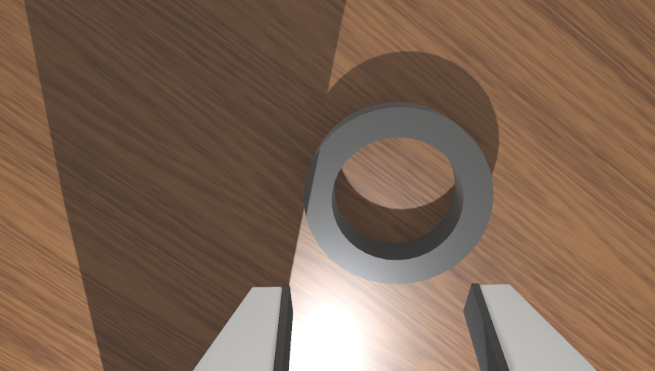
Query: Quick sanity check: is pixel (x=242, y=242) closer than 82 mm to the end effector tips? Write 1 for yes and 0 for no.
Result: 0
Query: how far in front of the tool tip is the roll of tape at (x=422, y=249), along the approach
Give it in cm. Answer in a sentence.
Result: The forward distance from the fingertips along the approach axis to the roll of tape at (x=422, y=249) is 12.0 cm.
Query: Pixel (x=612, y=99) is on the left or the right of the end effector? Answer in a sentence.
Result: Compared with the jaws, pixel (x=612, y=99) is off to the right.
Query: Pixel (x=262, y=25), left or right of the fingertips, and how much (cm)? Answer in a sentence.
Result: The lateral offset of pixel (x=262, y=25) from the gripper fingertips is 5.0 cm to the left.
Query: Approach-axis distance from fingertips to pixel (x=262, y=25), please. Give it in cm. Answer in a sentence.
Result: Along the gripper's pointing direction, pixel (x=262, y=25) lies ahead of the fingertips by 18.9 cm.
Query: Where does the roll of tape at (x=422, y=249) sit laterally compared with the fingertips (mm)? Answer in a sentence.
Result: The TCP must translate sideways to align with the roll of tape at (x=422, y=249), by 47 mm to the right.
